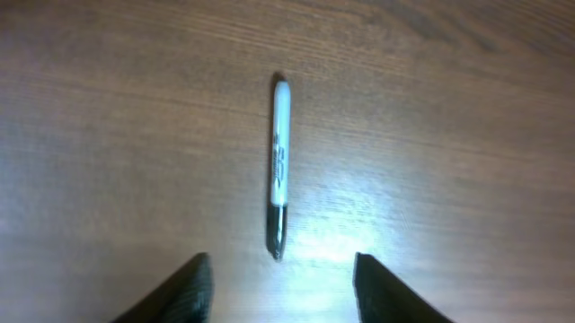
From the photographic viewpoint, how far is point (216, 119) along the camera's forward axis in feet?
0.644

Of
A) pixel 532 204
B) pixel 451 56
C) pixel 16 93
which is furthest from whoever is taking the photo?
pixel 532 204

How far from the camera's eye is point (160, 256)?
224 mm

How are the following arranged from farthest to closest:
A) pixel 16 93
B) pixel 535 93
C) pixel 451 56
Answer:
pixel 535 93, pixel 451 56, pixel 16 93

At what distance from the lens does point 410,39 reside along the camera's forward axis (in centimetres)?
19.9

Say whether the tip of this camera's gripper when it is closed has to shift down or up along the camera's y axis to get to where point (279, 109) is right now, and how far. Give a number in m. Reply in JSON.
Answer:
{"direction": "up", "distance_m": 0.069}

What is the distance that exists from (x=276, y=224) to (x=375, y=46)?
145mm

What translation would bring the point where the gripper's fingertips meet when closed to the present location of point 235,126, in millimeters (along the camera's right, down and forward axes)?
(-33, -58, 105)

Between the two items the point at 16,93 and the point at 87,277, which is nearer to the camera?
the point at 16,93

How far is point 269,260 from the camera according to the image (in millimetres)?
241

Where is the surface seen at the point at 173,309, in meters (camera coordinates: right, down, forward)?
(-0.024, 0.033, 0.063)

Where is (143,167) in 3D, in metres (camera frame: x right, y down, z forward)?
(-0.097, 0.005, 0.199)

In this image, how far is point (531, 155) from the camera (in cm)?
24.9

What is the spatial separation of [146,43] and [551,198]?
360 mm

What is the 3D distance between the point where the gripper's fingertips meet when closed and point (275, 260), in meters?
0.155

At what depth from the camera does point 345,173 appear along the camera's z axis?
0.739 ft

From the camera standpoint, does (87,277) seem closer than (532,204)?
Yes

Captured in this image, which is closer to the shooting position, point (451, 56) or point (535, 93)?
point (451, 56)

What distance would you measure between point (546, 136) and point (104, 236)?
363 mm

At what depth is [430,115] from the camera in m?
0.221

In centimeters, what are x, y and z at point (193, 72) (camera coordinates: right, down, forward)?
(-5.8, -5.6, 18.5)

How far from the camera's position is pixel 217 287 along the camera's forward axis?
242 mm

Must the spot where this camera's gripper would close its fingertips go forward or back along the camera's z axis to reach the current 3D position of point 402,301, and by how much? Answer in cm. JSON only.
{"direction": "back", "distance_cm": 3.1}

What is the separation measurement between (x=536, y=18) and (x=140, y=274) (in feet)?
1.155

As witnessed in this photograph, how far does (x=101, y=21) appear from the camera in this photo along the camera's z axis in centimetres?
16.8

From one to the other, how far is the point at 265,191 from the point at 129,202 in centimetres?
9.7

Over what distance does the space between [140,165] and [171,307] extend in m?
0.157
